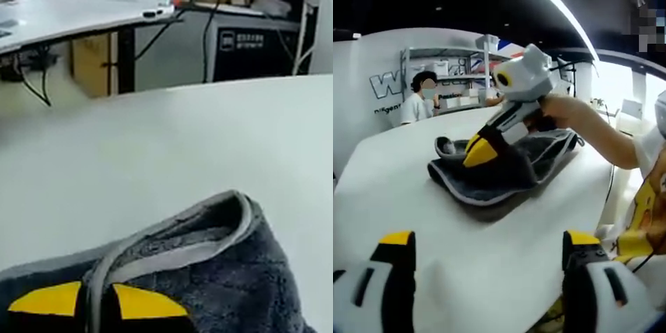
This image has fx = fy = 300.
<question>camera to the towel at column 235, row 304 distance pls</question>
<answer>Measured from the camera, the towel at column 235, row 304 is 0.5 ft away.</answer>
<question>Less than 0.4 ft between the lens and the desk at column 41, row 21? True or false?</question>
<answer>false</answer>
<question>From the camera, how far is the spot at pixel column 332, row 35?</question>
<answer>The image puts the spot at pixel column 332, row 35 at a depth of 6.4 ft.</answer>
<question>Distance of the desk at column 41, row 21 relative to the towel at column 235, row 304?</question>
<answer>Between the towel at column 235, row 304 and the desk at column 41, row 21, the distance is 1.0 ft.</answer>
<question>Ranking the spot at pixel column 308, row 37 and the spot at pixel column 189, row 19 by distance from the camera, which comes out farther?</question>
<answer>Of the spot at pixel column 308, row 37 and the spot at pixel column 189, row 19, the one with the larger depth is the spot at pixel column 308, row 37.</answer>
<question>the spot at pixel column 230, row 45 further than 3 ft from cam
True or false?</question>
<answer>true</answer>
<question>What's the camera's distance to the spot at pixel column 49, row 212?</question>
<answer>As far as I can tell, the spot at pixel column 49, row 212 is 0.7 ft from the camera.</answer>
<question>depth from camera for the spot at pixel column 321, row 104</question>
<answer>The camera sees the spot at pixel column 321, row 104 at a depth of 1.6 ft.</answer>
